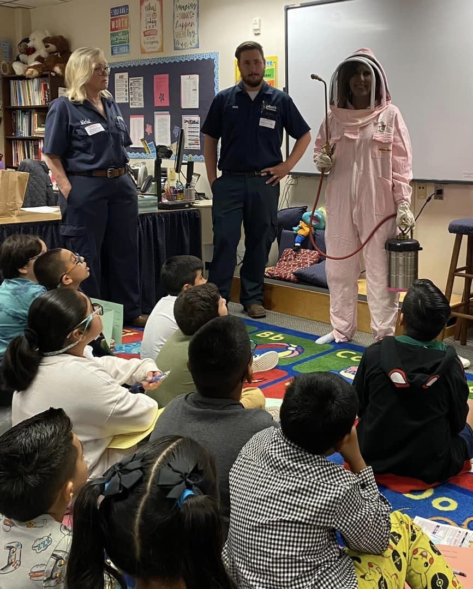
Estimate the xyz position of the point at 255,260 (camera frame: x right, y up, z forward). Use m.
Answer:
(0.13, 0.23, 4.63)

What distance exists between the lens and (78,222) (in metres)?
3.94

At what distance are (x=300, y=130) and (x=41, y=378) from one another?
3068 millimetres

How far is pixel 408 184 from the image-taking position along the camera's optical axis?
3604 millimetres

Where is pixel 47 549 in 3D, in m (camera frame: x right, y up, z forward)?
(-0.36, -0.48, 1.27)

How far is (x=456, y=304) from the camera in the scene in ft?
13.0

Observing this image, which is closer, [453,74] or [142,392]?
[142,392]

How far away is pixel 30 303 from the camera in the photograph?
2.75m

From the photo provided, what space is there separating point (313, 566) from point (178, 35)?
5550 millimetres

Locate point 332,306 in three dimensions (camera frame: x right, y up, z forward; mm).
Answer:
(567, -73, 3982)

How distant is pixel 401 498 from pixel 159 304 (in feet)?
4.14

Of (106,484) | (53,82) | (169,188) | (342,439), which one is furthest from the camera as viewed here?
(53,82)

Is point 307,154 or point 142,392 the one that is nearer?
point 142,392

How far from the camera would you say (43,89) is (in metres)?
7.22

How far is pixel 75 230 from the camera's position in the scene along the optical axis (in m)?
3.95

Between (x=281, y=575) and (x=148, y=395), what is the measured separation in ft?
4.09

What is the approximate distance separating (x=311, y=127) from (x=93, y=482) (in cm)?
443

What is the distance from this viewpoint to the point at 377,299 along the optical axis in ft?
12.2

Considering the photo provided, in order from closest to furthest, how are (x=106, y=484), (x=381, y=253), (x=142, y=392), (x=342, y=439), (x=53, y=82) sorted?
(x=106, y=484) → (x=342, y=439) → (x=142, y=392) → (x=381, y=253) → (x=53, y=82)

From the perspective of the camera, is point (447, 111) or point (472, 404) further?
point (447, 111)

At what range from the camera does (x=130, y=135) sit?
6648mm

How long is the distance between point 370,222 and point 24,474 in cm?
274

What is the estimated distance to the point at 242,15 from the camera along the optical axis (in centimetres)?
547
